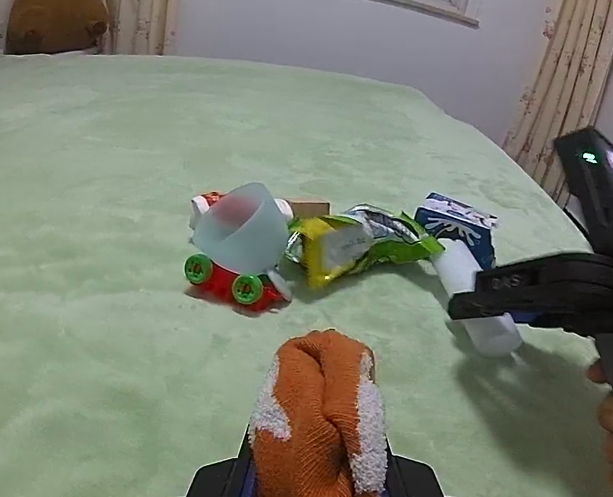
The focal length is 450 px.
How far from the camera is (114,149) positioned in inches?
22.33

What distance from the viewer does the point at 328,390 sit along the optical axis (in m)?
0.098

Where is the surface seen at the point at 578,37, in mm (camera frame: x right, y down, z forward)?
(1375, -1170, 1827)

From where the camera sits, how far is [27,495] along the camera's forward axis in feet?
0.489

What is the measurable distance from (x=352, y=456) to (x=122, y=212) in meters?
0.373

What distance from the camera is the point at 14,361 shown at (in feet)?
0.703

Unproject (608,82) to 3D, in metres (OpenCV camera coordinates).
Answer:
(1.610, -0.985, 1.919)

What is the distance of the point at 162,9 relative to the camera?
6.615 ft

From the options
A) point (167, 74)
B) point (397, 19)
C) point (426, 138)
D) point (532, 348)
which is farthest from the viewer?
point (397, 19)

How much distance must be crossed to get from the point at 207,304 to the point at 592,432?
0.272 metres

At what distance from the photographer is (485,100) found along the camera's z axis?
2.206 meters

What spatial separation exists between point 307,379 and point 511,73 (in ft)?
8.194

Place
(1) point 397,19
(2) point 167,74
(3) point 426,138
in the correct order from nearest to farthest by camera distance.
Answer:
(3) point 426,138 → (2) point 167,74 → (1) point 397,19

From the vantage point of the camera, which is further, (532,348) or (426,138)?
(426,138)

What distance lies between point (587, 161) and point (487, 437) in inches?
6.38

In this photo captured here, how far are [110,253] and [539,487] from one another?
340 millimetres

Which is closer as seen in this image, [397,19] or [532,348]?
[532,348]

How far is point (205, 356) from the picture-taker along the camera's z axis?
248 mm

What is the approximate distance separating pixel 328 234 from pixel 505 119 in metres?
2.322

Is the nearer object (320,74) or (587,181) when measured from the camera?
(587,181)

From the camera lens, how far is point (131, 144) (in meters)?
0.591

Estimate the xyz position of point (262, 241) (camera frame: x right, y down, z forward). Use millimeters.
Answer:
(-29, -5, 303)

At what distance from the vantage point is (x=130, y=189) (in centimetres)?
45.2
